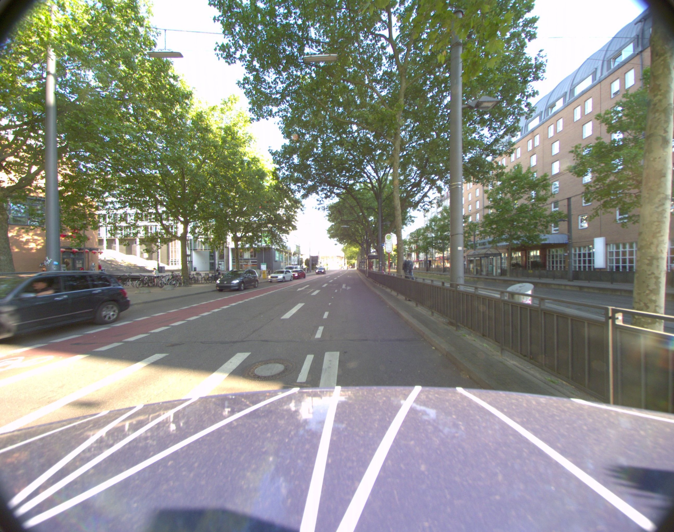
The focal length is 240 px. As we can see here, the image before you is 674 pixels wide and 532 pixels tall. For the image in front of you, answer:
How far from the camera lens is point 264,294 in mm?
15548

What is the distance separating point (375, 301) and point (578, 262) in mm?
34759

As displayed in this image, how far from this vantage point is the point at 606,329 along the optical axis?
6.72ft

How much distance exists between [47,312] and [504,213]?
31571 millimetres

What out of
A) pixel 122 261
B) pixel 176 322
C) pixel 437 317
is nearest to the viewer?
pixel 437 317

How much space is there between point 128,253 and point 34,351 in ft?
245

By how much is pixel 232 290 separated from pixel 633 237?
38645 mm

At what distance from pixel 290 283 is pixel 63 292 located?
19.5m

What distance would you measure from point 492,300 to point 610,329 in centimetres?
154

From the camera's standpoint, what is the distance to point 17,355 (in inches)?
200

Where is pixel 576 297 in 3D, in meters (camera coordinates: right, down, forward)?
(11.90, 1.47, 11.84)

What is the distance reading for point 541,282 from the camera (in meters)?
17.5

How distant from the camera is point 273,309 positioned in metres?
9.61

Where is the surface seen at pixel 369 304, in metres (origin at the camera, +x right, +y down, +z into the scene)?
(1.34, 1.54, 10.19)

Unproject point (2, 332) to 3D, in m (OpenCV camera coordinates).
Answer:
(-7.00, 1.32, 4.94)

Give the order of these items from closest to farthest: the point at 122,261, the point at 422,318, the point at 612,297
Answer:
the point at 422,318
the point at 612,297
the point at 122,261

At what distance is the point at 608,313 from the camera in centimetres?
814

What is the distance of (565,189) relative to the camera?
31.6 m

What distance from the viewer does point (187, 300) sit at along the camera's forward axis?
13.2m

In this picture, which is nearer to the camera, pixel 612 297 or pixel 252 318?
pixel 252 318

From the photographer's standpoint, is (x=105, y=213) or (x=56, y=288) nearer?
(x=56, y=288)

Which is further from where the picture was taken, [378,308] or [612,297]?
[612,297]

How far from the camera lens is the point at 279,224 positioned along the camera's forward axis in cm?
3093
